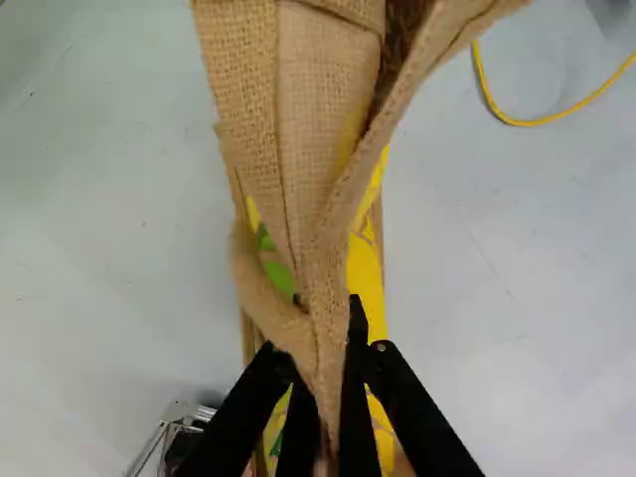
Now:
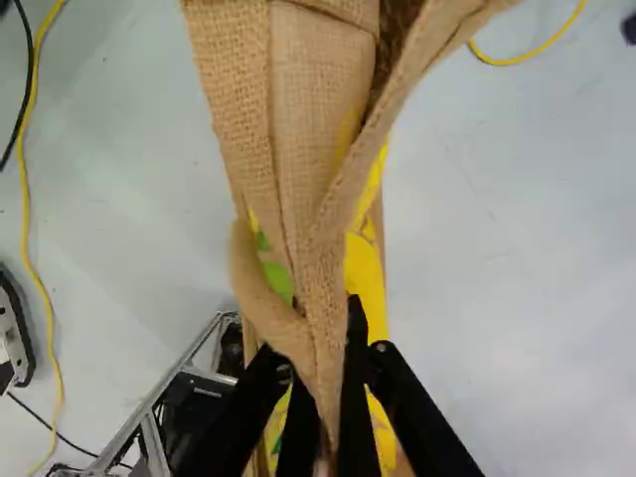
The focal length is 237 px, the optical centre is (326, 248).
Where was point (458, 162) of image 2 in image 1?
[470, 233]
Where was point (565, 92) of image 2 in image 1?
[592, 159]
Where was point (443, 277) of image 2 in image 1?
[450, 363]
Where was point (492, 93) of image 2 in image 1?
[510, 157]
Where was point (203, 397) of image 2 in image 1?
out of view
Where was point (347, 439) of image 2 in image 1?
on the gripper
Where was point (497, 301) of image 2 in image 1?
[511, 389]
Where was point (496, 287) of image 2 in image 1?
[510, 373]
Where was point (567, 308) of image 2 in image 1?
[586, 393]
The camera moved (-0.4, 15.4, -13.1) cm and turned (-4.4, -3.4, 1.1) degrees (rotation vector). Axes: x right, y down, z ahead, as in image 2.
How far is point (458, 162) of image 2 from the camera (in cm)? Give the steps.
Match in image 1: (470, 233)
Lens distortion: small
Without the rotation = (470, 233) rotated by (4.4, 3.4, -1.1) degrees = (491, 211)
Shift in y = 211 - 162 = 49 px
Pixels from centre = 211 - 248 = -37 px
Depth = (focal length * move down - pixels from centre * move ahead) / shift = (237 * 15.4 - (-37) * (-13.1)) / 49 = (3649.8 - 484.7) / 49 = 3165.1 / 49 = 64.6 cm
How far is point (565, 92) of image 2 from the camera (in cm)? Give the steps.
Match in image 1: (592, 159)
Lens distortion: too large to triangulate
Depth: about 57.7 cm
